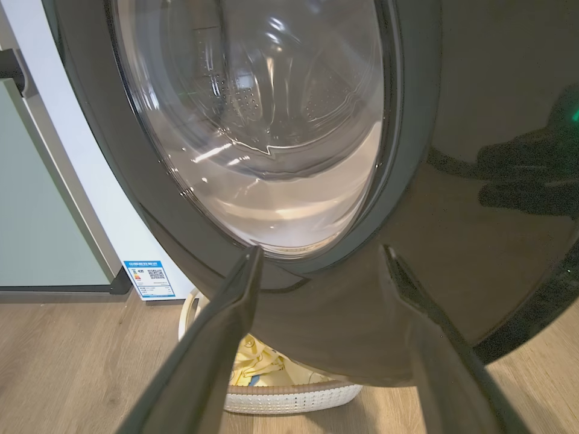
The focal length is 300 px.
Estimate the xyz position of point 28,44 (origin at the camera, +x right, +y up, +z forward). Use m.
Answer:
(-0.300, 0.198, 0.346)

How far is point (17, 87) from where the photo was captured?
384 millimetres

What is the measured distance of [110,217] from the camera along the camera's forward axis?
20.03 inches

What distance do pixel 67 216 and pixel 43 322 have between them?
328 mm

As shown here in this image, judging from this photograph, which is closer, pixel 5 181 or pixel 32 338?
pixel 5 181

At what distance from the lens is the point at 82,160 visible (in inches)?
17.34

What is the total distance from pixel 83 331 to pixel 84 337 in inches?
0.74

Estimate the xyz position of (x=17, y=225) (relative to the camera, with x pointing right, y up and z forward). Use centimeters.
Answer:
(-45.0, -1.3, 51.8)

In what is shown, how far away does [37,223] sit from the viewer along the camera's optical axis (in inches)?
20.28

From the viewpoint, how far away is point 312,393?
15.25 inches

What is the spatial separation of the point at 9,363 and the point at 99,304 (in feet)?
0.590

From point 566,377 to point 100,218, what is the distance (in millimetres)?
887

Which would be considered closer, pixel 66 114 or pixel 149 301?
pixel 66 114

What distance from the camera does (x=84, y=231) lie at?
53.1 cm

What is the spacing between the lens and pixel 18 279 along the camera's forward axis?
609mm

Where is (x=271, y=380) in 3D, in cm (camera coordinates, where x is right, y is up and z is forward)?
(-3.0, -27.7, 50.8)

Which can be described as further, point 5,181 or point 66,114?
point 5,181

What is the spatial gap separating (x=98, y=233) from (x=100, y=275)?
0.376ft

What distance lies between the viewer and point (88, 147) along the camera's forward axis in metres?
0.429

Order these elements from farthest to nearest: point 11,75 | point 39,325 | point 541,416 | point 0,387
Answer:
point 39,325 → point 0,387 → point 541,416 → point 11,75

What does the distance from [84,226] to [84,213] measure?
2.9cm

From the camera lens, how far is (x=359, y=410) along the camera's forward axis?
1.580 feet

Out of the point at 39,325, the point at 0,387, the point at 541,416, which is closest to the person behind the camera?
the point at 541,416
